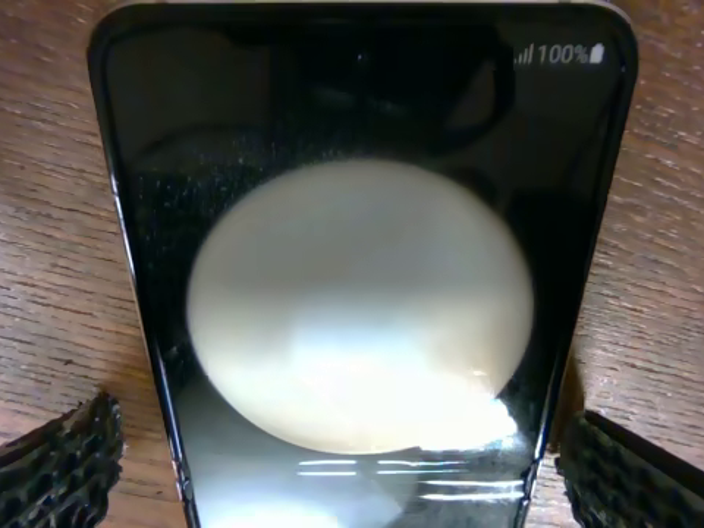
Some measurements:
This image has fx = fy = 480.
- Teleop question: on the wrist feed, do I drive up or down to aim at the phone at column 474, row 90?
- up
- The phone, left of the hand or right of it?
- right
